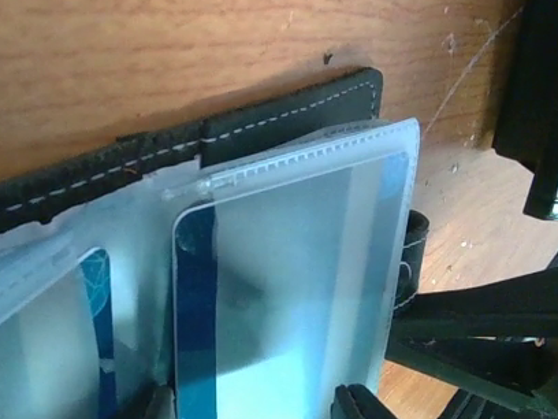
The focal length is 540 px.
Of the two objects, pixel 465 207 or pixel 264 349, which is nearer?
pixel 264 349

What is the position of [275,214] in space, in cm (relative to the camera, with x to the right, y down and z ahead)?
(-0.1, 0.1, 8.9)

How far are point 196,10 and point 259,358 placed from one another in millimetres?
62

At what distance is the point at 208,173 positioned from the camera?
0.078 metres

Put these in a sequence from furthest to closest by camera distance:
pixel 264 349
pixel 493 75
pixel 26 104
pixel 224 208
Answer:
pixel 493 75, pixel 264 349, pixel 224 208, pixel 26 104

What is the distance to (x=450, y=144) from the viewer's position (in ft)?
0.619

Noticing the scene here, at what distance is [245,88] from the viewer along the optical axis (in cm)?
9.0

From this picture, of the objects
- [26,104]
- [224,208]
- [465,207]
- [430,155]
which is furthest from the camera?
[465,207]

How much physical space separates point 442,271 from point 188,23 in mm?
192

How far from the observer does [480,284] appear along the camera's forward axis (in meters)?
0.319

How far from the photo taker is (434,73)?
6.12 inches

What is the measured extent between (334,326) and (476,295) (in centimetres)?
4.7

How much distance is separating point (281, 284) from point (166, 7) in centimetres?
5.0

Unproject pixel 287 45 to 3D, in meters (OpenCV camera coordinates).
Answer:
(0.001, -0.029, 0.096)

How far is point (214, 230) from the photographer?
0.080 metres

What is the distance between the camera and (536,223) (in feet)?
1.376

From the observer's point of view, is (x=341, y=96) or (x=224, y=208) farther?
(x=341, y=96)

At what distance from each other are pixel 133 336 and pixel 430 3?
0.363 feet

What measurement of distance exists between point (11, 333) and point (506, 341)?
0.152 metres

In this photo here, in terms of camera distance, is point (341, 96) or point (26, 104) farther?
point (341, 96)

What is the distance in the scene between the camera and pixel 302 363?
0.112 m

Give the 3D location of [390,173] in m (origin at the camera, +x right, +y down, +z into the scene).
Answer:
(0.022, -0.007, 0.107)

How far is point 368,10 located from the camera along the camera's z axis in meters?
0.114
